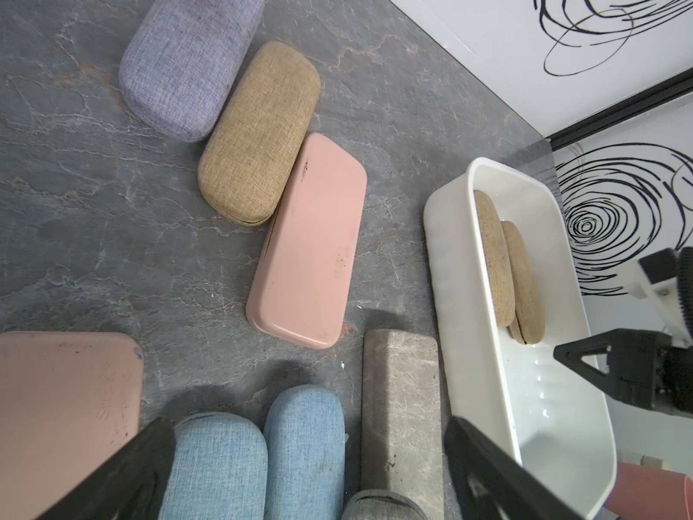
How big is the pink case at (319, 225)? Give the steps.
True size ≈ 16.0 cm
Opposite edges: (287, 339), (342, 149)
Size in the image = √((342 - 287)² + (339 - 149)²) = 198 px
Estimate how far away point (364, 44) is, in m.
0.358
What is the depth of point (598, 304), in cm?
63.4
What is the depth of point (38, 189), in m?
0.163
